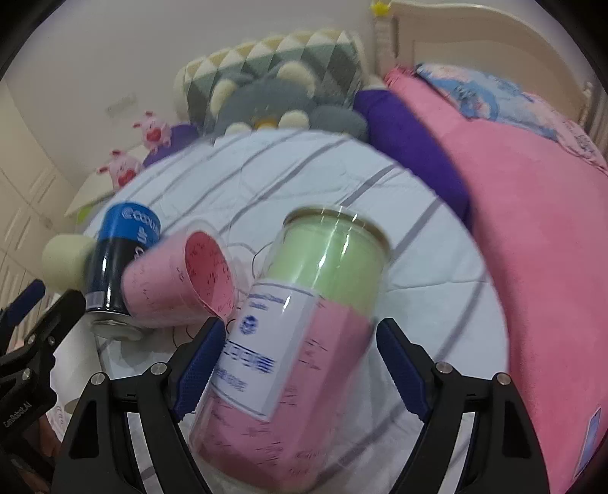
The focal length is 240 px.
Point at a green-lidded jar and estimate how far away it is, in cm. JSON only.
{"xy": [326, 249], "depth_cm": 9.9}
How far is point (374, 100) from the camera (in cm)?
56.2
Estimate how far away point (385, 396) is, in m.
0.113
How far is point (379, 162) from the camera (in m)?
0.211
